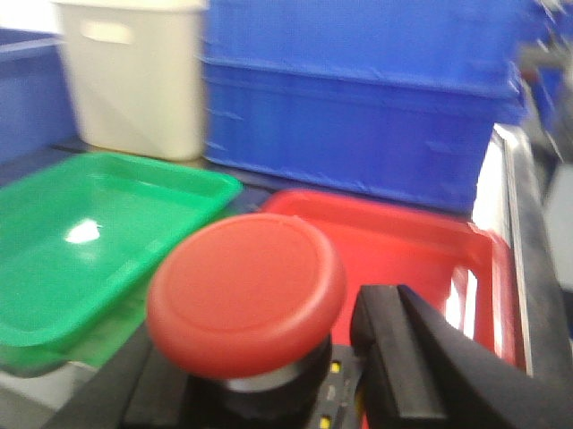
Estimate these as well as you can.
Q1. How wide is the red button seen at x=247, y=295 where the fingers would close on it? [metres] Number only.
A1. 0.037

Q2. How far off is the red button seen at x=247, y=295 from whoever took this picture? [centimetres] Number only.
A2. 7.8

